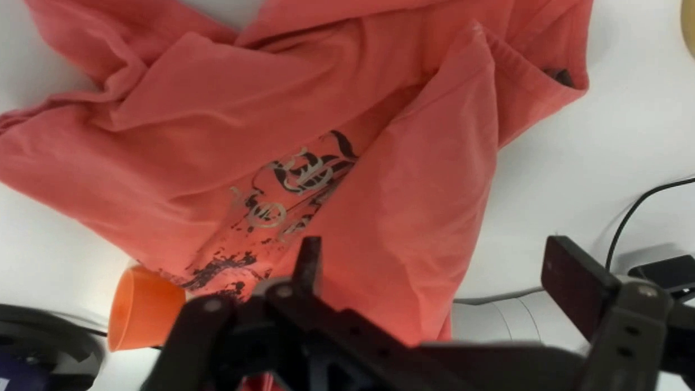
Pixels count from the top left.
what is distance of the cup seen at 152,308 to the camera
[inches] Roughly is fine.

11 in

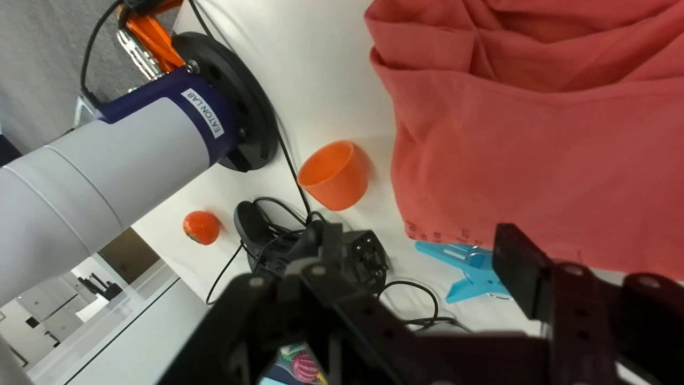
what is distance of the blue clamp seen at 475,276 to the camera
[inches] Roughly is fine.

13 in

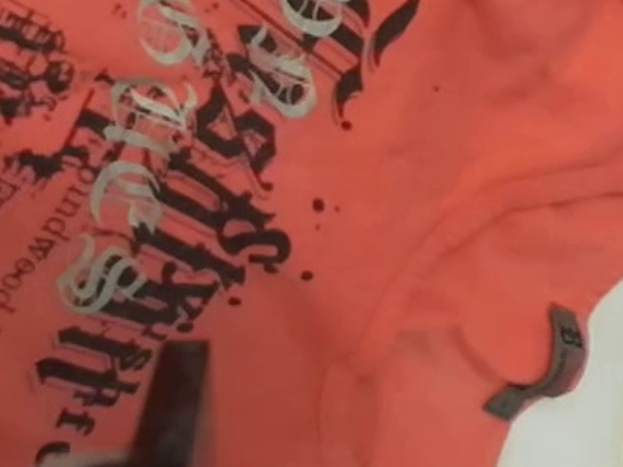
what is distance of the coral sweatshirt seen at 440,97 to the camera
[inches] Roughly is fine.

15 in

